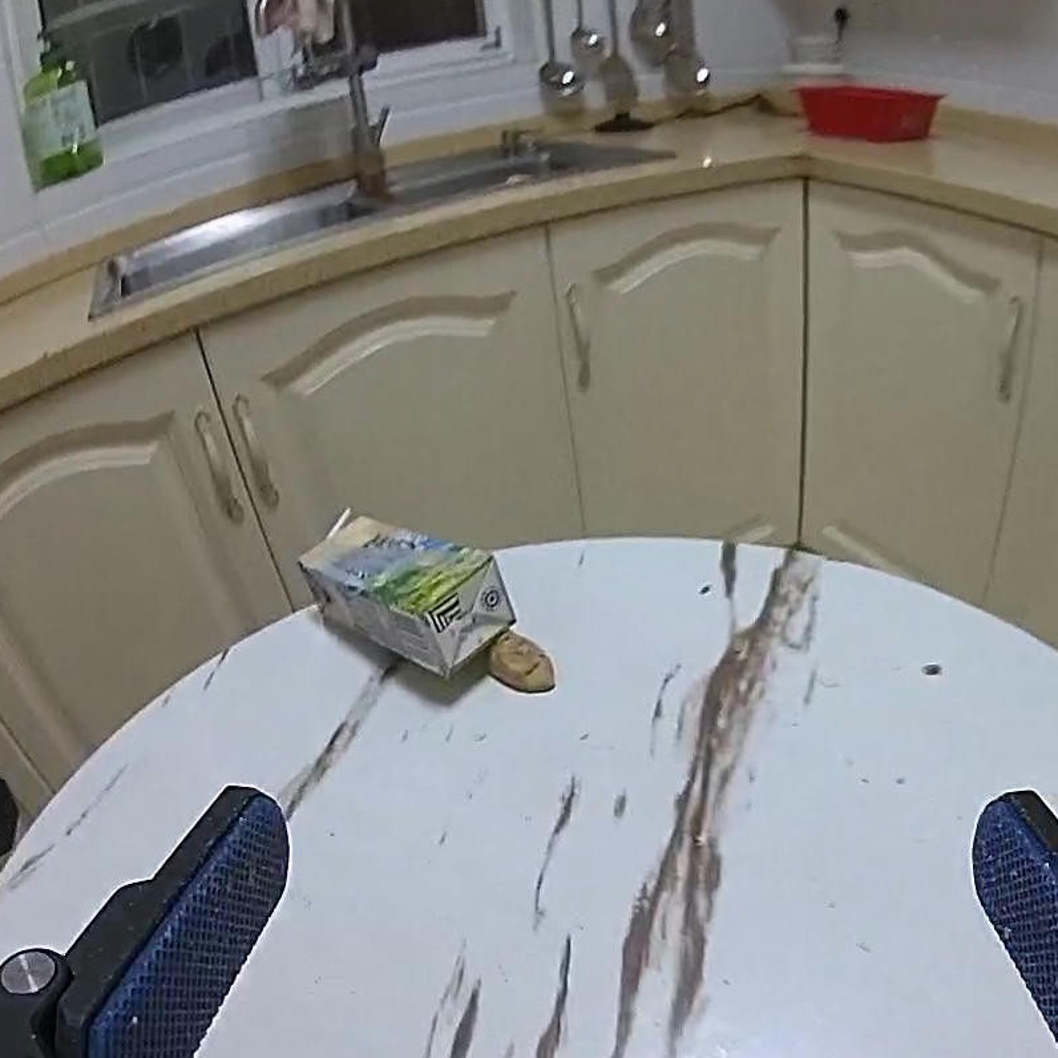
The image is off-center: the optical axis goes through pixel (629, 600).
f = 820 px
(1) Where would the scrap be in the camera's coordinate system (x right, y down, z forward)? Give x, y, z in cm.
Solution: (-4.8, 4.5, 38.5)
